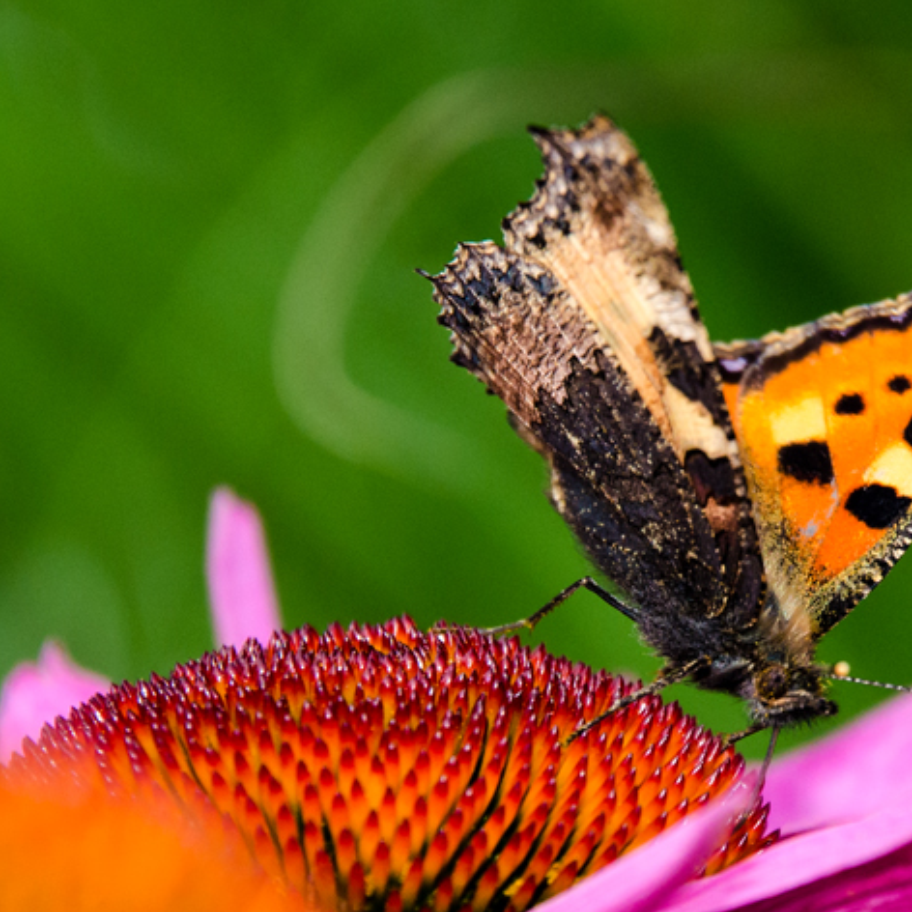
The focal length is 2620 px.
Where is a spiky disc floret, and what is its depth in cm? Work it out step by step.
Location: (402, 773)
Opposite edges: (20, 756), (762, 808)
Size in pixels = sqrt((762 - 20)^2 + (808 - 756)^2) = 744 px
Physical size: about 3.2 cm
Distance = focal length * physical size / size in pixels = 2620 * 3.2 / 744 = 11.3 cm
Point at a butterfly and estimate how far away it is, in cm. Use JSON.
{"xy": [731, 422], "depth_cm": 12.5}
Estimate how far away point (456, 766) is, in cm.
11.1
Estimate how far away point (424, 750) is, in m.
0.11
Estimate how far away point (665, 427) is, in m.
0.12
